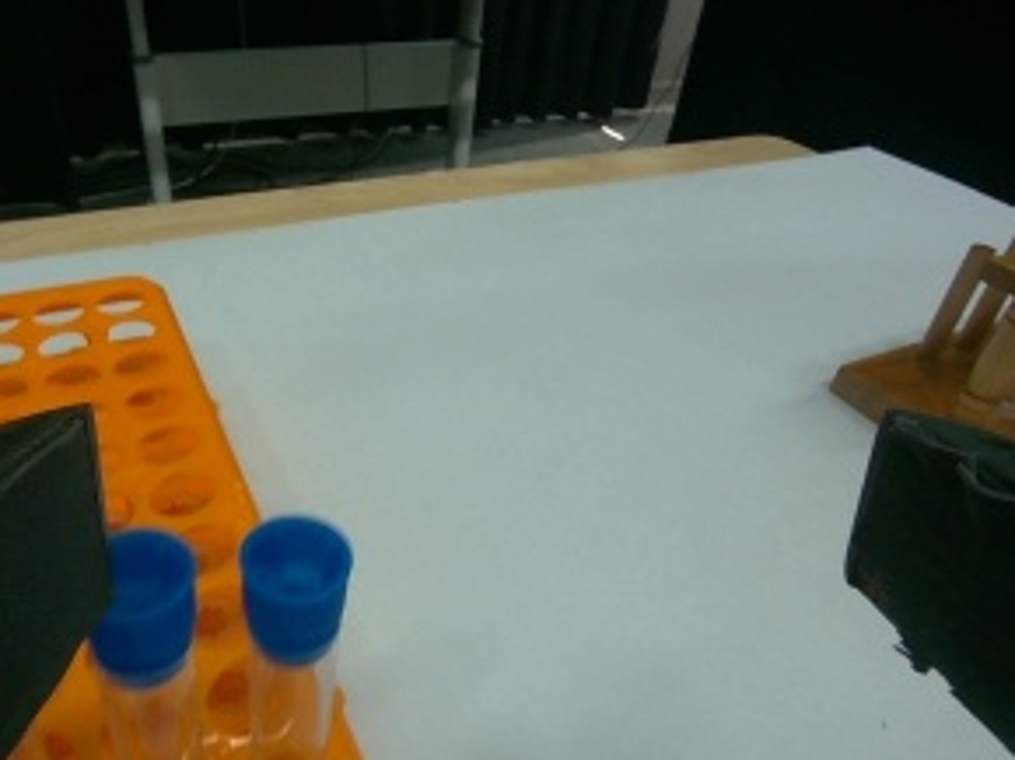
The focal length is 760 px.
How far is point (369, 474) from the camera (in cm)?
29.3
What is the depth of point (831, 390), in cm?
35.7
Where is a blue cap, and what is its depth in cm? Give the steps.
Pixel: (295, 548)
Edges: (297, 520), (297, 663)
Size in pixels = 663 - 520 = 143 px
Real size ≈ 2.2 cm
Depth = focal length * real size / size in pixels = 760 * 2.2 / 143 = 11.7 cm
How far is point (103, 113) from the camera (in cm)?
196.4
